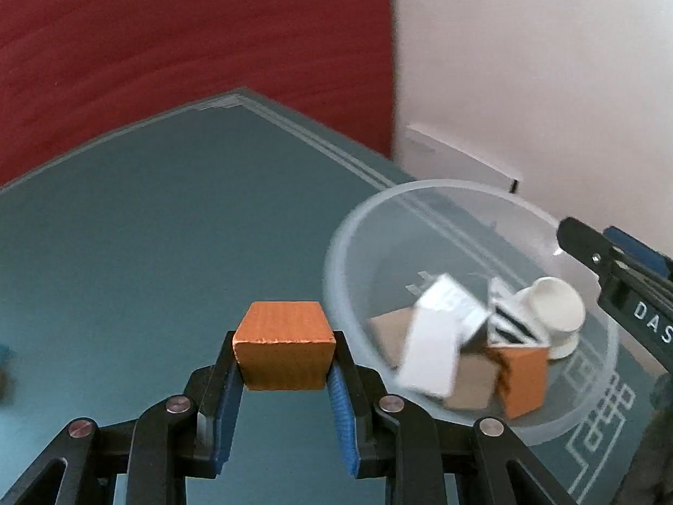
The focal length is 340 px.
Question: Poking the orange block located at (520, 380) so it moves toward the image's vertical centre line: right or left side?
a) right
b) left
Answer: a)

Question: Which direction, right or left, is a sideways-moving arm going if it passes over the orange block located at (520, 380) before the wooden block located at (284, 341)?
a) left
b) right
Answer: a)

